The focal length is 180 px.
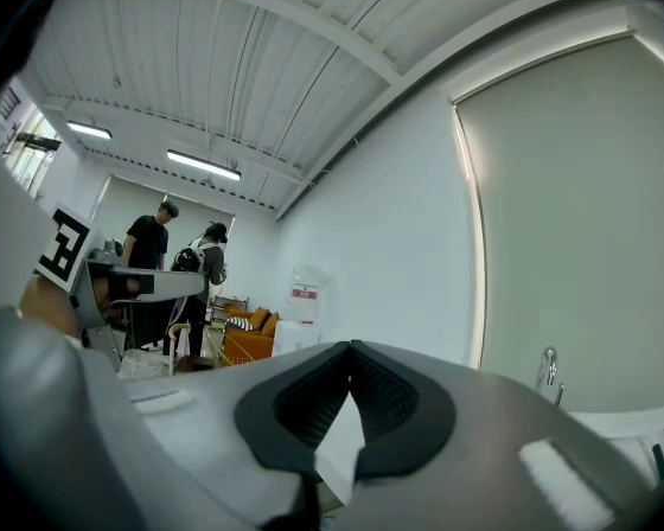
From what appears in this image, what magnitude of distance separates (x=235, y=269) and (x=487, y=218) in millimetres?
4275

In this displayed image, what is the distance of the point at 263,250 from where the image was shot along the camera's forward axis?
4095 mm

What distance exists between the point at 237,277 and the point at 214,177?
217.9cm

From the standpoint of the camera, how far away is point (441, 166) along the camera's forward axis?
75.2cm

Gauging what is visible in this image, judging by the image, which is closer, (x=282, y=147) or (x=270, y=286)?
(x=282, y=147)

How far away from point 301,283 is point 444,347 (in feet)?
3.608

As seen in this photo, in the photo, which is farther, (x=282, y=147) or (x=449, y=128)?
(x=282, y=147)

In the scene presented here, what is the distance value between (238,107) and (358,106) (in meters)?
1.362

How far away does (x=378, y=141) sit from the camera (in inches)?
52.21

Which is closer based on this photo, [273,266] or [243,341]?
[243,341]

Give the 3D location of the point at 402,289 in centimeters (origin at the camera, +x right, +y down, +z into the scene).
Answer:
(34.7, 12.4, 84.3)

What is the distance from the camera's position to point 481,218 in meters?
0.676

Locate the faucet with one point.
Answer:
(548, 368)

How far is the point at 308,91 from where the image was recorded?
1297 millimetres

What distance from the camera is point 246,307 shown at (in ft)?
12.460

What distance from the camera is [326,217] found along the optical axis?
1.883 metres

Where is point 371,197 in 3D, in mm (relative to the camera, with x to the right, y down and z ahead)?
(290, -505, 1247)

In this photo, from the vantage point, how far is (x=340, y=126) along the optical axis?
1658mm
